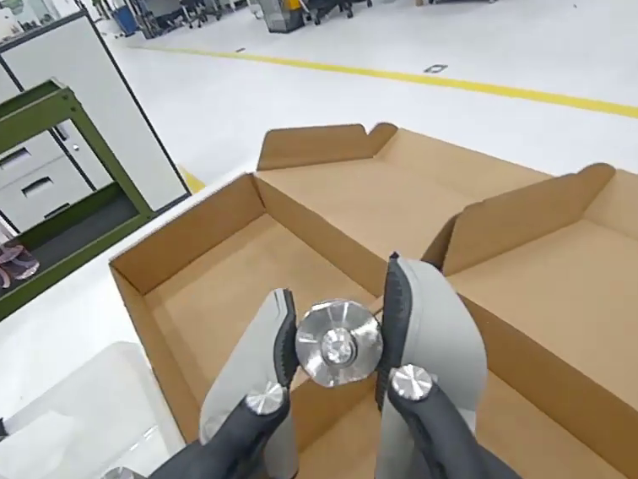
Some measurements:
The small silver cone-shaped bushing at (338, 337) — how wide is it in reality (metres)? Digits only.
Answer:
0.023
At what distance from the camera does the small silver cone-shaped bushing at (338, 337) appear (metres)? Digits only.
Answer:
0.109
